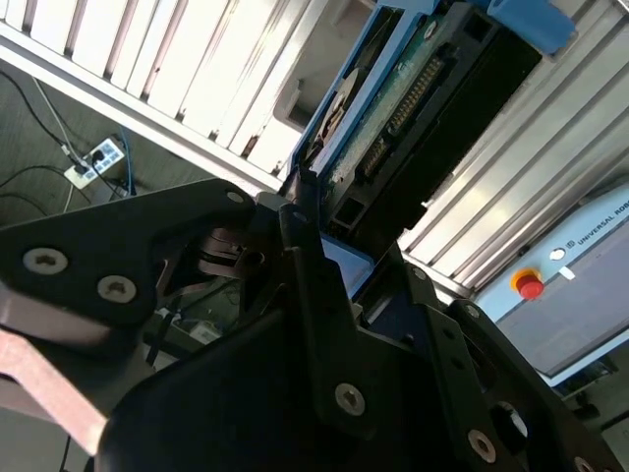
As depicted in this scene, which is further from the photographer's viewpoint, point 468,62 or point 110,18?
point 110,18

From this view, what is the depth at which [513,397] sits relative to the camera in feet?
0.32

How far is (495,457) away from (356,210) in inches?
3.15

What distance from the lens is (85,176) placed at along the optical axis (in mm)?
1341

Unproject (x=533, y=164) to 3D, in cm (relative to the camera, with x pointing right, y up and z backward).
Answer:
(25.3, 8.0, -44.5)

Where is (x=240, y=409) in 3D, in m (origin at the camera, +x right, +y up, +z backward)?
(-0.011, -0.028, -0.062)

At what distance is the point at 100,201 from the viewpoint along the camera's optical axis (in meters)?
1.39

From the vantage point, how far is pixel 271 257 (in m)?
0.11

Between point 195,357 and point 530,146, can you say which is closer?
point 195,357

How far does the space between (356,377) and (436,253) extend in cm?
47.0

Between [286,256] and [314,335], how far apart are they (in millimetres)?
28

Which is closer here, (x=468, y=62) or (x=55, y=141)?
(x=468, y=62)

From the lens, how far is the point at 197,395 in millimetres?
60

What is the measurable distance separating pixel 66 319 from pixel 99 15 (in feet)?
1.37

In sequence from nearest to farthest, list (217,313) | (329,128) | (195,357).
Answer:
(195,357) < (329,128) < (217,313)

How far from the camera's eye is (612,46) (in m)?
0.38

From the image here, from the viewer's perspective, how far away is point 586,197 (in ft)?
1.50

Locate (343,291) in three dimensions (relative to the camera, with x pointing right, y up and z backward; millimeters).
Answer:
(7, -13, -90)

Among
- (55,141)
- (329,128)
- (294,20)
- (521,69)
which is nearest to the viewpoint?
(521,69)

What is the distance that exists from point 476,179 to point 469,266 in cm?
12.9

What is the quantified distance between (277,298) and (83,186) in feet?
4.96

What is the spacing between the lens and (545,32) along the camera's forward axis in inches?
3.80

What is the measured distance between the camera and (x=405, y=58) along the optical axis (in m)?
0.13
